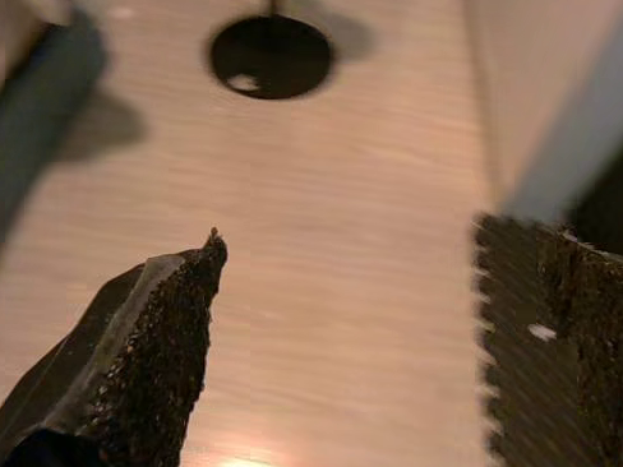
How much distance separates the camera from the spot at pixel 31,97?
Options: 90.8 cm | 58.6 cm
90.8 cm
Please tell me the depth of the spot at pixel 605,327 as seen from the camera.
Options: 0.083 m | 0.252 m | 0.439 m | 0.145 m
0.083 m
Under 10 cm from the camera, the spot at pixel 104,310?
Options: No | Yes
Yes
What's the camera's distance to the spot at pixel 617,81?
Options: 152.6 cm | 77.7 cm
77.7 cm
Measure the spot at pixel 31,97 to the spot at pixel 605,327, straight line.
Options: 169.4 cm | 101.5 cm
101.5 cm
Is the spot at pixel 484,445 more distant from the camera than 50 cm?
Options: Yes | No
Yes
